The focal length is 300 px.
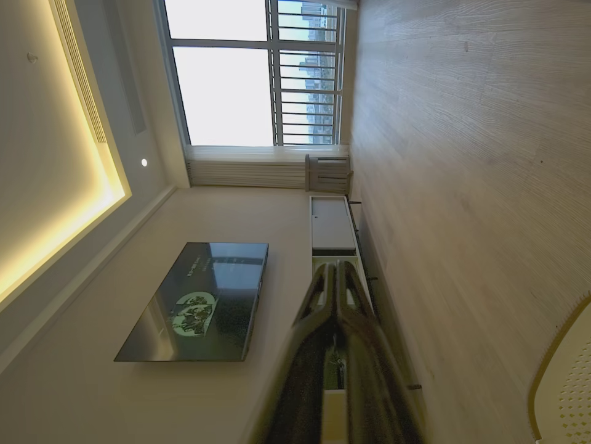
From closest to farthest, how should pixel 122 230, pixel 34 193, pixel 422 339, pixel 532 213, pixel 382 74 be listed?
pixel 532 213
pixel 422 339
pixel 382 74
pixel 34 193
pixel 122 230

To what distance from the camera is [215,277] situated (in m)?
2.471

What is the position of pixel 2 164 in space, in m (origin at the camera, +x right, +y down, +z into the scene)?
(-2.193, -0.434, 2.485)

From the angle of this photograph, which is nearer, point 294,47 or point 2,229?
point 2,229

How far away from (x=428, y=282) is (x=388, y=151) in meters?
0.986

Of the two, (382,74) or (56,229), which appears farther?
(56,229)

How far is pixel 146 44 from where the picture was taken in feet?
12.876

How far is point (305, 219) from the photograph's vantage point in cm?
328.1

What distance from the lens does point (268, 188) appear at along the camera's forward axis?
406.0 cm

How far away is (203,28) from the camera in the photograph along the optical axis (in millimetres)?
4129

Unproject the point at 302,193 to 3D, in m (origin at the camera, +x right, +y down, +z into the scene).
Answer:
(0.096, -0.353, 3.859)

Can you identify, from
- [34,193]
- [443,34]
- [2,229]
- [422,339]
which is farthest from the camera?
[34,193]

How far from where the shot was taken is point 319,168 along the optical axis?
11.995ft

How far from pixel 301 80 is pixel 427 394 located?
382.8 cm

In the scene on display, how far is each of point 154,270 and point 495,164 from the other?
2752 millimetres

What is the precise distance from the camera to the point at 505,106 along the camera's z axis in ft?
2.390

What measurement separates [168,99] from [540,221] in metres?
4.405

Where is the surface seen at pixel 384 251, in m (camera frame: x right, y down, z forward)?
(0.619, 0.212, 2.074)

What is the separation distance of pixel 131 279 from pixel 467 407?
8.695 feet

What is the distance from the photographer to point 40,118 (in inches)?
113.29

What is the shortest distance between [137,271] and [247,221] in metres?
1.098

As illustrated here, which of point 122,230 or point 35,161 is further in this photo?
point 122,230

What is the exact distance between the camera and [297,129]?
427.9cm
